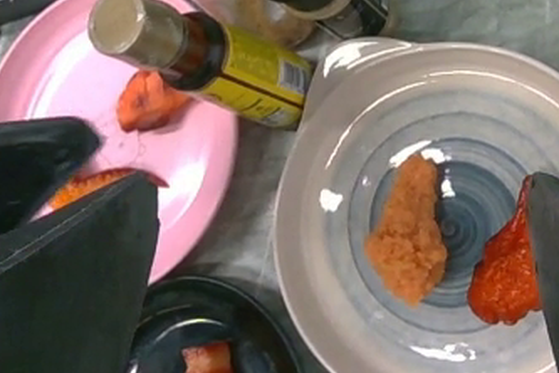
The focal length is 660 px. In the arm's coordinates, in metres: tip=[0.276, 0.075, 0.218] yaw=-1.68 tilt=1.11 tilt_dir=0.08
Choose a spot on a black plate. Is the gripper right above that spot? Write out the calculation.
Black plate: pixel (192, 309)
Going straight down, the gripper lands at: (503, 215)
Error right in the image: about -0.179 m
Error up in the image: about -0.051 m
Image right, in the arm's axes = (cos(yaw), sin(yaw)) = (cos(-1.68), sin(-1.68)) = (-0.109, -0.994)
Image up, in the arm's axes = (-sin(yaw), cos(yaw)) = (0.994, -0.109)
Move = error right * image right + error up * image up = -0.179 * (-0.109, -0.994) + (-0.051) * (0.994, -0.109) = (-0.031, 0.183) m
New position = tip + move = (0.276, 0.075) + (-0.031, 0.183) = (0.245, 0.258) m
Length of the move = sqrt((-0.031)^2 + 0.183^2) = 0.186 m
Lined up (within 0.02 m)? 0.186 >= 0.02, so no
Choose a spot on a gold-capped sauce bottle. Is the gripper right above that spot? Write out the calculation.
Gold-capped sauce bottle: pixel (222, 64)
Going straight down, the gripper lands at: (503, 215)
Error right in the image: about -0.104 m
Error up in the image: about 0.065 m
Image right, in the arm's axes = (cos(yaw), sin(yaw)) = (cos(-1.68), sin(-1.68)) = (-0.109, -0.994)
Image up, in the arm's axes = (-sin(yaw), cos(yaw)) = (0.994, -0.109)
Move = error right * image right + error up * image up = -0.104 * (-0.109, -0.994) + 0.065 * (0.994, -0.109) = (0.076, 0.096) m
New position = tip + move = (0.276, 0.075) + (0.076, 0.096) = (0.352, 0.171) m
Length of the move = sqrt(0.076^2 + 0.096^2) = 0.122 m
Lined up (within 0.02 m)? 0.122 >= 0.02, so no
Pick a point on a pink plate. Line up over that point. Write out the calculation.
Pink plate: pixel (51, 74)
Going straight down, the gripper lands at: (503, 215)
Error right in the image: about -0.300 m
Error up in the image: about 0.098 m
Image right, in the arm's axes = (cos(yaw), sin(yaw)) = (cos(-1.68), sin(-1.68)) = (-0.109, -0.994)
Image up, in the arm's axes = (-sin(yaw), cos(yaw)) = (0.994, -0.109)
Move = error right * image right + error up * image up = -0.300 * (-0.109, -0.994) + 0.098 * (0.994, -0.109) = (0.130, 0.288) m
New position = tip + move = (0.276, 0.075) + (0.130, 0.288) = (0.406, 0.363) m
Length of the move = sqrt(0.130^2 + 0.288^2) = 0.316 m
Lined up already (within 0.02 m)? 0.316 >= 0.02, so no
